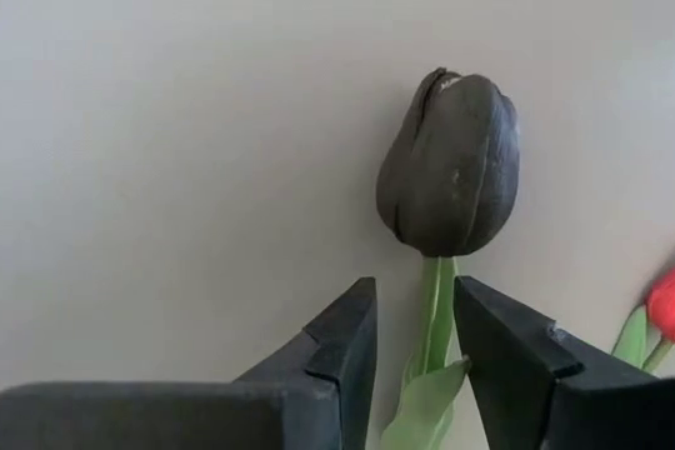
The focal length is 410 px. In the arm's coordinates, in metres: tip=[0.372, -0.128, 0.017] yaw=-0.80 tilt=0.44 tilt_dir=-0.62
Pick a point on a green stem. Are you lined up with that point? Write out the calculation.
Green stem: pixel (441, 313)
Spot straight below the gripper: (389, 281)
Offset right in the image ≈ 0.013 m
Offset up in the image ≈ -0.008 m
Image right, in the arm's axes = (cos(yaw), sin(yaw)) = (cos(-0.80), sin(-0.80)) = (0.697, -0.717)
Image up, in the arm's axes = (-sin(yaw), cos(yaw)) = (0.717, 0.697)
Move = offset right × image right + offset up × image up = 0.013 × (0.697, -0.717) + (-0.008) × (0.717, 0.697) = (0.003, -0.015) m
Goal = tip + move = (0.372, -0.128) + (0.003, -0.015) = (0.375, -0.143) m
Length of the move = √(0.003² + (-0.015)²) = 0.015 m
Lined up (within 0.02 m)? 0.015 < 0.02, so yes
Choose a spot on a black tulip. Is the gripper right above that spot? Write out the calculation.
Black tulip: pixel (446, 158)
Spot straight below the gripper: (389, 281)
Offset right in the image ≈ 0.000 m
Offset up in the image ≈ 0.039 m
Image right, in the arm's axes = (cos(yaw), sin(yaw)) = (cos(-0.80), sin(-0.80)) = (0.697, -0.717)
Image up, in the arm's axes = (-sin(yaw), cos(yaw)) = (0.717, 0.697)
Move = offset right × image right + offset up × image up = 0.000 × (0.697, -0.717) + 0.039 × (0.717, 0.697) = (0.028, 0.027) m
Goal = tip + move = (0.372, -0.128) + (0.028, 0.027) = (0.400, -0.101) m
Length of the move = √(0.028² + 0.027²) = 0.039 m
Lined up (within 0.02 m)? 0.039 ≥ 0.02, so no
